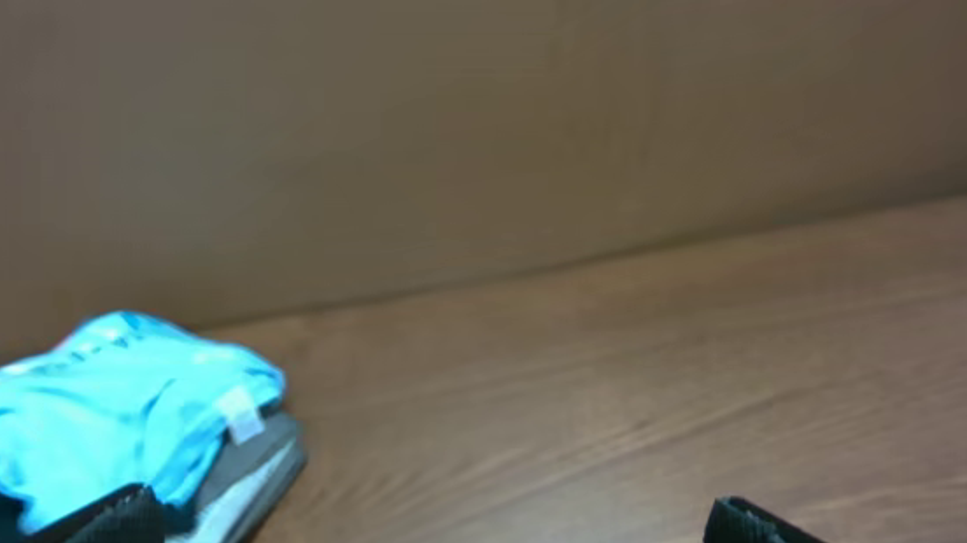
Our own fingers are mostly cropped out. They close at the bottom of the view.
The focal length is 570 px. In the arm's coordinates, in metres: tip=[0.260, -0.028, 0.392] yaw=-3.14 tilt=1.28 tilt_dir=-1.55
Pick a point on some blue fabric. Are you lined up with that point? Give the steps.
Blue fabric: pixel (91, 419)
Going straight down, the gripper lands: below the picture
Error right in the picture ≈ -0.271 m
Error up in the picture ≈ 0.209 m
Picture right, in the arm's axes = (cos(yaw), sin(yaw)) = (cos(-3.14), sin(-3.14)) = (-1.000, -0.002)
Picture up, in the arm's axes = (-sin(yaw), cos(yaw)) = (0.002, -1.000)
Move = error right * picture right + error up * picture up = -0.271 * (-1.000, -0.002) + 0.209 * (0.002, -1.000) = (0.271, -0.208) m
New position = tip + move = (0.260, -0.028) + (0.271, -0.208) = (0.531, -0.236) m
Distance to move = sqrt(0.271^2 + (-0.208)^2) = 0.342 m
Lined up (within 0.02 m)? 0.342 >= 0.02, so no
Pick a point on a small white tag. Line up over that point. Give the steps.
Small white tag: pixel (235, 403)
Going straight down, the gripper lands: below the picture
Error right in the picture ≈ -0.189 m
Error up in the picture ≈ 0.261 m
Picture right, in the arm's axes = (cos(yaw), sin(yaw)) = (cos(-3.14), sin(-3.14)) = (-1.000, -0.002)
Picture up, in the arm's axes = (-sin(yaw), cos(yaw)) = (0.002, -1.000)
Move = error right * picture right + error up * picture up = -0.189 * (-1.000, -0.002) + 0.261 * (0.002, -1.000) = (0.190, -0.261) m
New position = tip + move = (0.260, -0.028) + (0.190, -0.261) = (0.450, -0.289) m
Distance to move = sqrt(0.190^2 + (-0.261)^2) = 0.323 m
Lined up before the move (within 0.02 m)? 0.323 >= 0.02, so no
